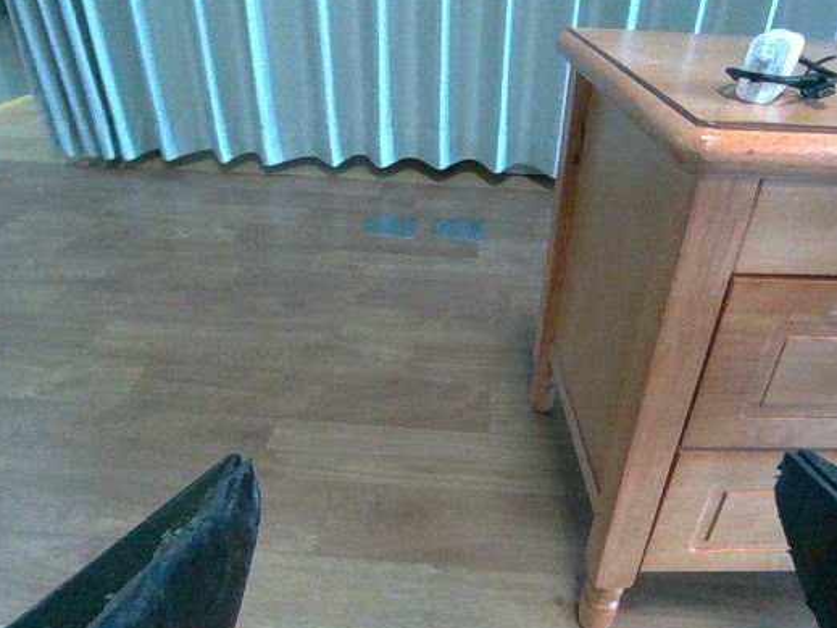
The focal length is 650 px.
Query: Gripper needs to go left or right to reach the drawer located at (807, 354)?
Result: Right, no doubt.
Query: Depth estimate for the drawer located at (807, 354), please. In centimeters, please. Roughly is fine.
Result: Estimated at 45 cm.
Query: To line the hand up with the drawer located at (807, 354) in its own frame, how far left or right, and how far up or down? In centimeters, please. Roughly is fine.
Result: Move 24 cm to the right and 16 cm down.
